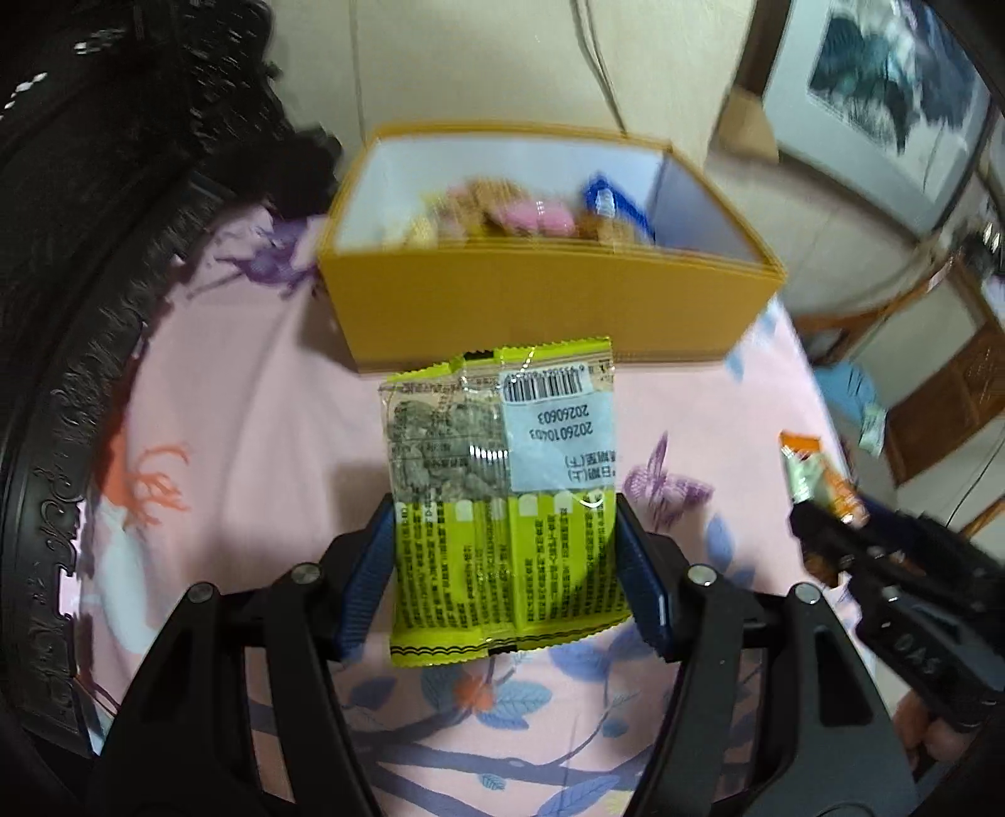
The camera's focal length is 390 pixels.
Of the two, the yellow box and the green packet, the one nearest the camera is the green packet.
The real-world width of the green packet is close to 63 millimeters.
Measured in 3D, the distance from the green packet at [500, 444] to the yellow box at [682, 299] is 200 millimeters.
